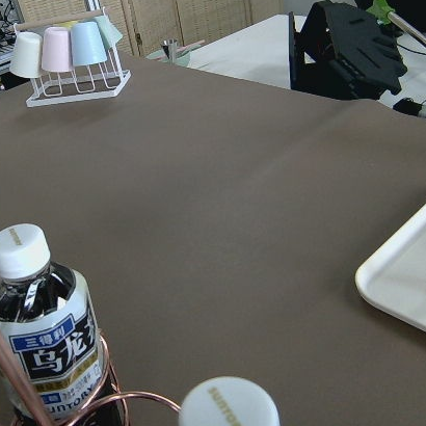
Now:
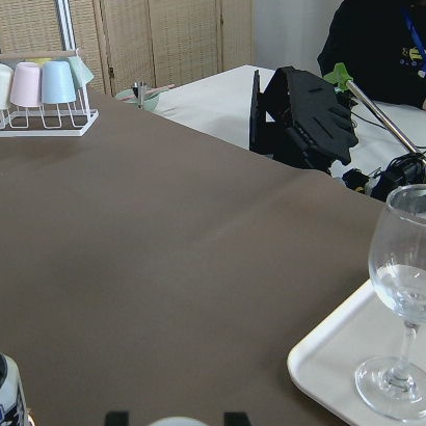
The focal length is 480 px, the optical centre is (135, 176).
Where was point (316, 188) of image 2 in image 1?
[367, 116]
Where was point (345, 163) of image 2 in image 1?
[395, 92]
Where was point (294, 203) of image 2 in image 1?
[345, 133]
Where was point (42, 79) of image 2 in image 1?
[71, 42]
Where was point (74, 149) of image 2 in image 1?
[109, 109]
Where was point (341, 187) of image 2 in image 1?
[394, 113]
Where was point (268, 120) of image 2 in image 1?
[308, 61]
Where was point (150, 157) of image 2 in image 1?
[188, 107]
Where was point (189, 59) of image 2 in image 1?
[217, 19]
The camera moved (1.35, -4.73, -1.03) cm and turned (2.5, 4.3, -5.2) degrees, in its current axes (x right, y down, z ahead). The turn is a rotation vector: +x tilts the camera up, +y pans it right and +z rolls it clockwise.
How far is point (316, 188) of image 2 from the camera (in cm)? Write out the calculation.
Match in image 1: (367, 116)
Lens distortion: small
With the camera's turn undone = (367, 116) rotated by (-2.5, -4.3, 5.2) degrees = (327, 158)
Parallax in y = 158 - 188 = -30 px
Pixels from centre = 158 - 176 = -18 px
Depth = (focal length · move down - pixels from centre · move ahead) / parallax = (480 · (-4.73) - (-18) · (-1.03)) / (-30) = (-2270.4 - 18.54) / (-30) = -2288.94 / (-30) = 76.3 cm
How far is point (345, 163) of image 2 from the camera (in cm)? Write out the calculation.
Match in image 1: (395, 92)
Lens distortion: small
With the camera's turn undone = (395, 92) rotated by (-2.5, -4.3, 5.2) degrees = (354, 137)
Parallax in y = 137 - 163 = -26 px
Pixels from centre = 137 - 176 = -39 px
Depth = (focal length · move down - pixels from centre · move ahead) / parallax = (480 · (-4.73) - (-39) · (-1.03)) / (-26) = (-2270.4 - 40.17) / (-26) = -2310.57 / (-26) = 88.9 cm
